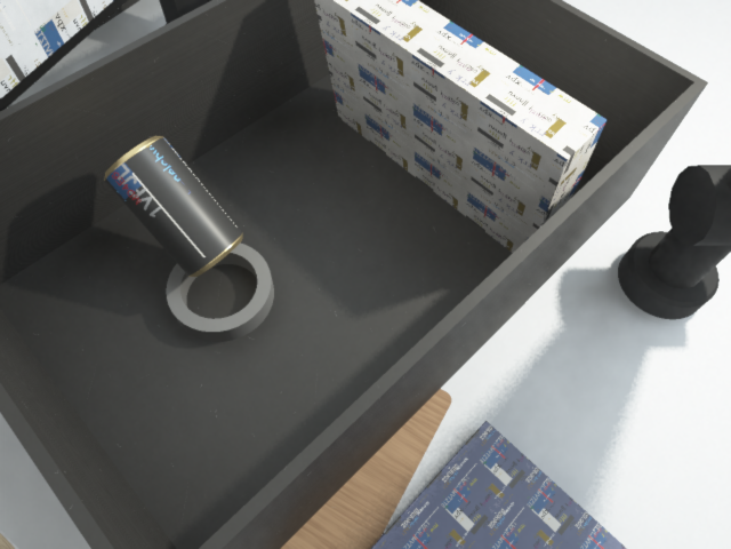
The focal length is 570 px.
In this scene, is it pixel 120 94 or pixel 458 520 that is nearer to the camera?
pixel 458 520

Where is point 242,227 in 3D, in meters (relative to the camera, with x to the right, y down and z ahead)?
(-0.136, -0.052, 0.631)

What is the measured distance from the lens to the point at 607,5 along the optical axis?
84.3 centimetres

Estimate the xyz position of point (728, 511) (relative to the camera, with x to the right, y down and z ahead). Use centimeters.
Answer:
(31.5, 20.6, 49.4)

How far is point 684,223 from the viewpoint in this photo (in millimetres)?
497

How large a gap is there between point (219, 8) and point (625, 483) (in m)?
0.59

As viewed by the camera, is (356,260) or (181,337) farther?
(356,260)

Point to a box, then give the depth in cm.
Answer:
(457,113), 50.8 cm

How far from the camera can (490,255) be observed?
2.026 feet

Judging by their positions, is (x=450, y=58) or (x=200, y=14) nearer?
(x=450, y=58)

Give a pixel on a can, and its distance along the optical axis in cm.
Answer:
(174, 206), 50.7 cm

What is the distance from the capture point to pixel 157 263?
60.5 centimetres

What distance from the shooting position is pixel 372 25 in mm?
512

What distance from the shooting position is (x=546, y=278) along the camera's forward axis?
0.59 meters

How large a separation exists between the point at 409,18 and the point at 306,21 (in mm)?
196

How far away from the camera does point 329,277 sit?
0.60m

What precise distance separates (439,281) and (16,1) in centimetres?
46.0

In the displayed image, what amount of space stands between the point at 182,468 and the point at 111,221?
0.29 meters

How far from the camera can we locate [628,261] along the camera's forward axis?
0.58m
